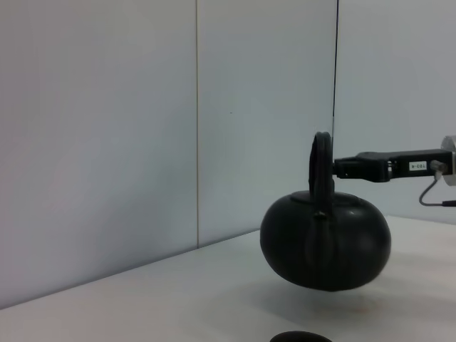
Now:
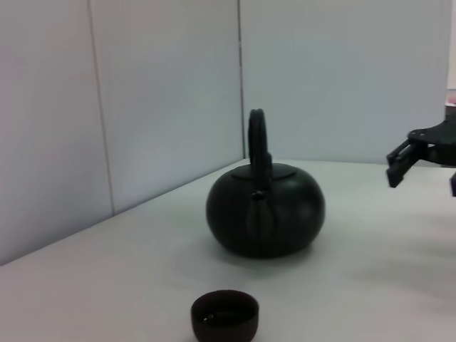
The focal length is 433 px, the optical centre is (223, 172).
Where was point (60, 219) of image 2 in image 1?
[150, 244]
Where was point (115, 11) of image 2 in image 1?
[221, 59]
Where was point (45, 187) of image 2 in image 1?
[141, 213]
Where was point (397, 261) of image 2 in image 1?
out of view
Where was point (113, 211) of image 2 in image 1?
[197, 244]
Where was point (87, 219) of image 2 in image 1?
[174, 249]
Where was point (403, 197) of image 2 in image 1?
out of view
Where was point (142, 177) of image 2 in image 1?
[227, 214]
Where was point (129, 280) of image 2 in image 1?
[208, 311]
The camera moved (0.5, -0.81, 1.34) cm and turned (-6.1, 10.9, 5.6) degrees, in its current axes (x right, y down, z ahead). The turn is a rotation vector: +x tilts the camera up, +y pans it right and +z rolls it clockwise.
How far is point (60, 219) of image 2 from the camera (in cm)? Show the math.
Match in image 1: (150, 244)
Lens distortion: small
With the camera's turn undone = (150, 244) rotated by (6.1, -10.9, -5.6) degrees = (69, 211)
Shift in x = 69 - 60 = 9 px, too small to triangulate
Depth: about 58.1 cm
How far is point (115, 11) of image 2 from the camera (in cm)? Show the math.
Match in image 1: (221, 59)
Lens distortion: small
With the camera's turn undone = (221, 59) rotated by (6.1, -10.9, -5.6) degrees = (122, 10)
Shift in x = 122 - 115 = 7 px, too small to triangulate
Depth: about 62.4 cm
